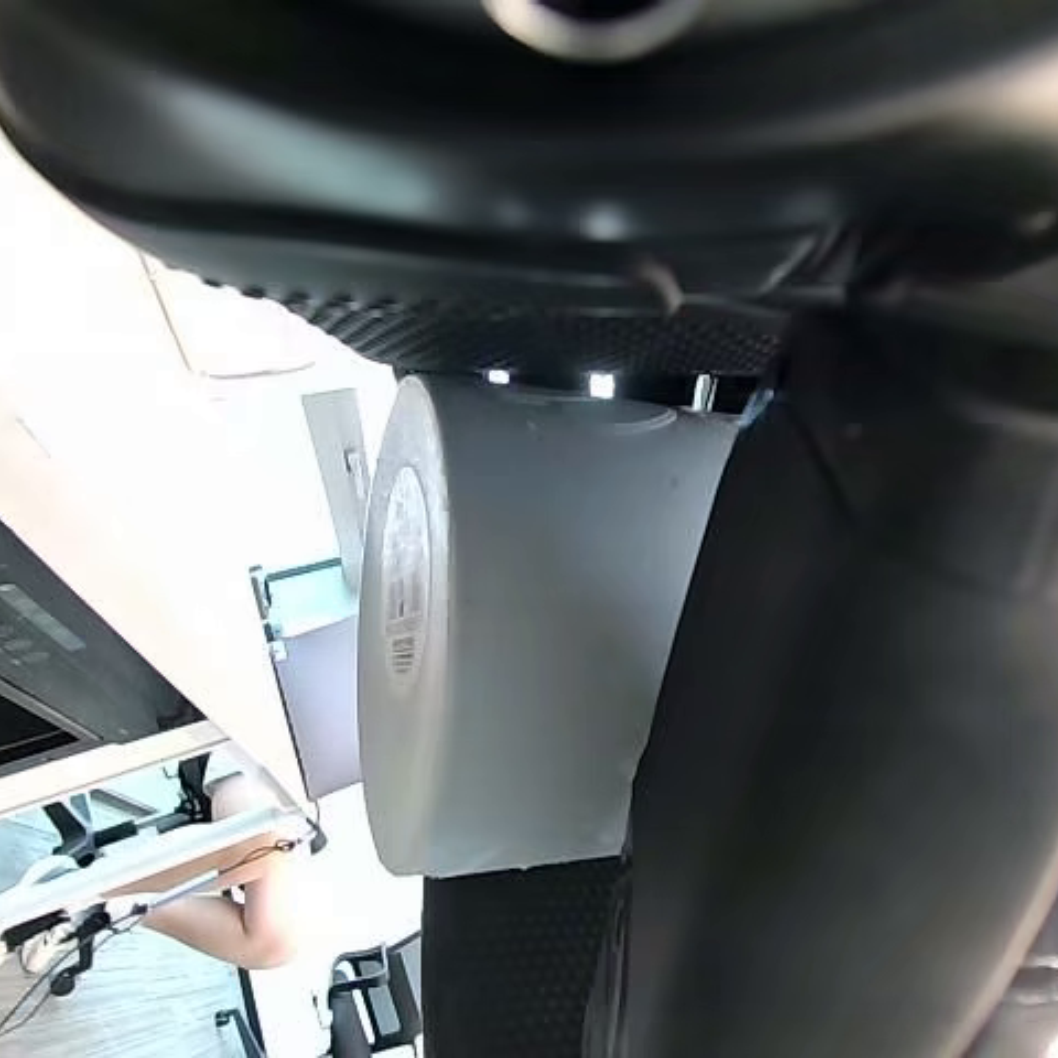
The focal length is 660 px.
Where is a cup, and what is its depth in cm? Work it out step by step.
Pixel: (538, 638)
Opposite edges: (495, 870), (562, 396)
Size in pixels = sqrt((562 - 495)^2 + (870 - 396)^2) = 479 px
True size: about 5.5 cm
Depth = focal length * true size / size in pixels = 660 * 5.5 / 479 = 7.6 cm
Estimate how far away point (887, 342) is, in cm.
4.8
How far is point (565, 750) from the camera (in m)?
0.07
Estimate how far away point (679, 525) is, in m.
0.08
